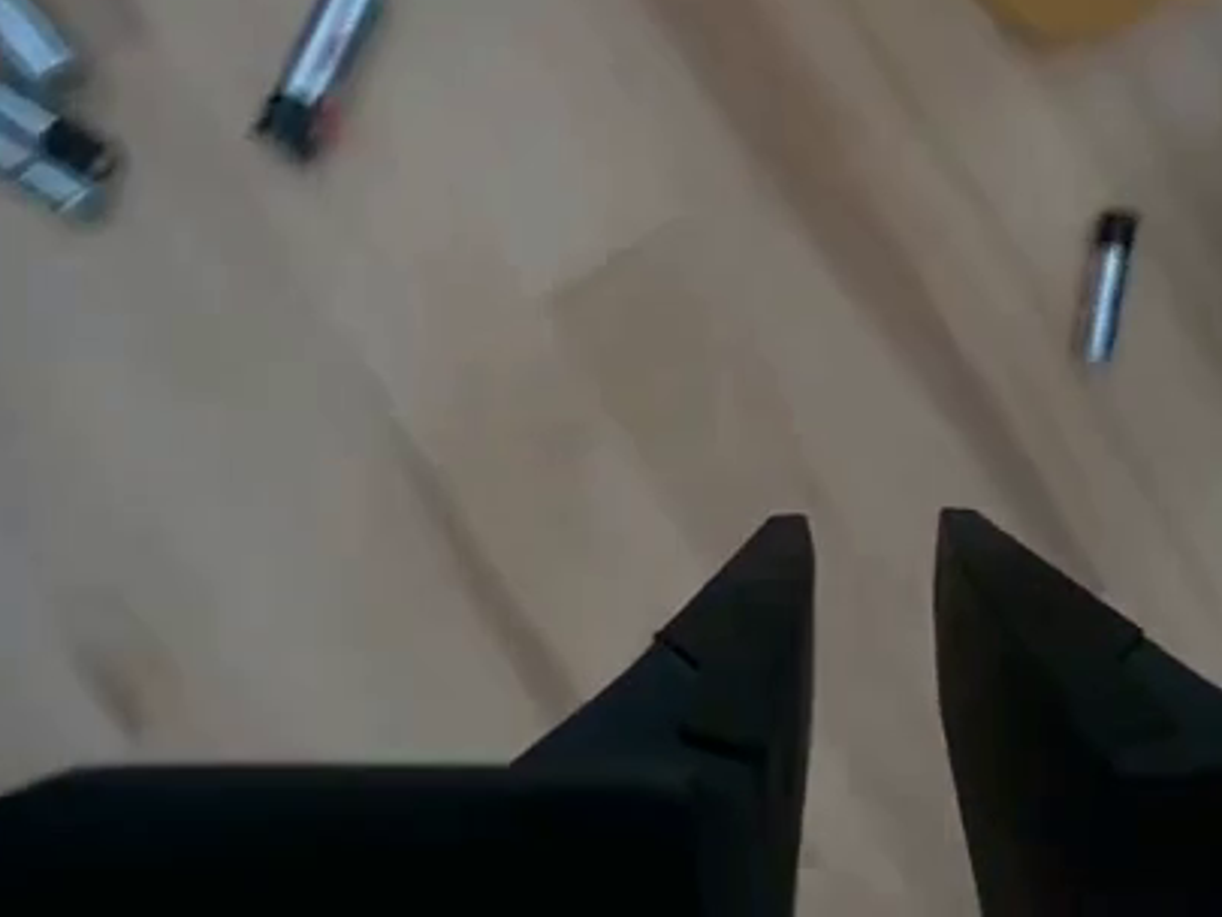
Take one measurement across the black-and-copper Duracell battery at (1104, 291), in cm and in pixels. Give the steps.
True size: about 4.4 cm
Opposite edges: (1091, 364), (1119, 212)
Size in the image = sqrt((1119 - 1091)^2 + (364 - 212)^2) = 155 px
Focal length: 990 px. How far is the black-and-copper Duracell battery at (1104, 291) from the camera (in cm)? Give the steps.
Distance = focal length * true size / size in the image = 990 * 4.4 / 155 = 28.1 cm
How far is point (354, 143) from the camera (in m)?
0.246
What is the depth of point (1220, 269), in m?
0.286
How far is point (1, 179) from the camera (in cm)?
23.2
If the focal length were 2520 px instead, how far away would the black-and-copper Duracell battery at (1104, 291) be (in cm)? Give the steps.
Distance = focal length * true size / size in the image = 2520 * 4.4 / 155 = 71.5 cm
